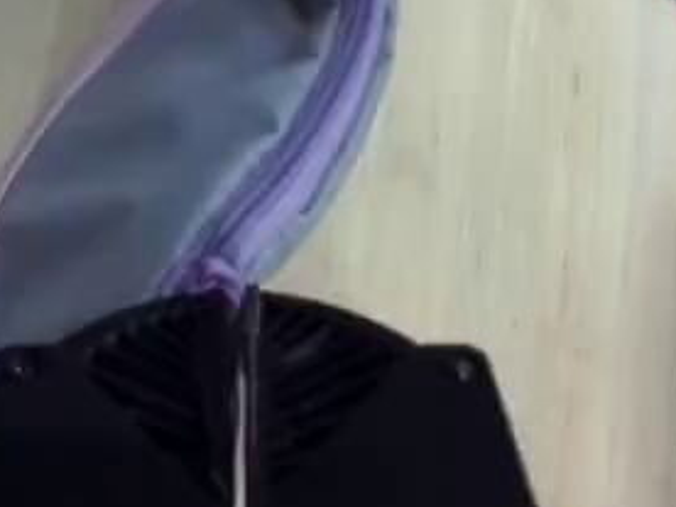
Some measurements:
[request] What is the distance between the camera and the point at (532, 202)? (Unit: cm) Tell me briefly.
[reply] Somewhere near 41.0 cm.
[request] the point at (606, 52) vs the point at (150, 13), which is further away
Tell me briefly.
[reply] Probably the point at (606, 52).
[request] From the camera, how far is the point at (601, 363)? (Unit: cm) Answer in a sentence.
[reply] That's 41.7 cm.
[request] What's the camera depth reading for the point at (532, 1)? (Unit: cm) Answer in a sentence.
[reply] It's roughly 42.7 cm from the lens.
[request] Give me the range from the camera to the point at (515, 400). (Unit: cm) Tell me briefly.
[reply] Maybe 39.0 cm.
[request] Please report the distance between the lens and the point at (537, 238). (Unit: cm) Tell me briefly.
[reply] Around 40.8 cm.
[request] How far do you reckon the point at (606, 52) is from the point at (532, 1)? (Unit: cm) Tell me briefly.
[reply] About 4.7 cm apart.
